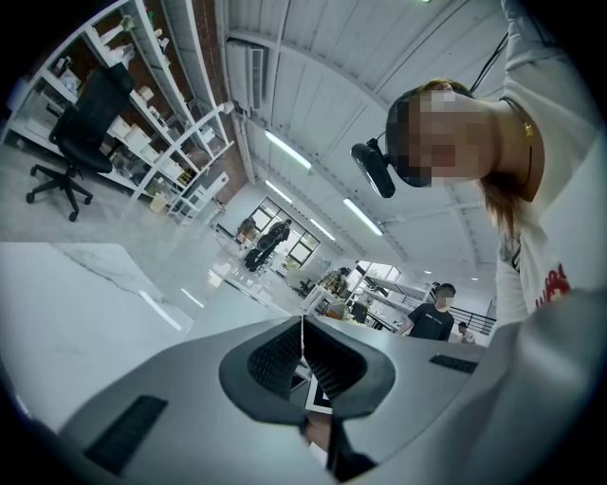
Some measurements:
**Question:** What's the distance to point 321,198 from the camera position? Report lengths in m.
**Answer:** About 4.43 metres.

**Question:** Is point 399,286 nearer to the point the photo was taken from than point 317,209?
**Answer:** Yes.

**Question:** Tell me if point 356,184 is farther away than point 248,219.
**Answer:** No.

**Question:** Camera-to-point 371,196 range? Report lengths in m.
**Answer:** About 2.89 metres.

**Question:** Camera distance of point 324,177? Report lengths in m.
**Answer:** About 3.14 metres.

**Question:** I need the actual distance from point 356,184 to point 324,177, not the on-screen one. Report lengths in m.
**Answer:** About 0.75 metres.

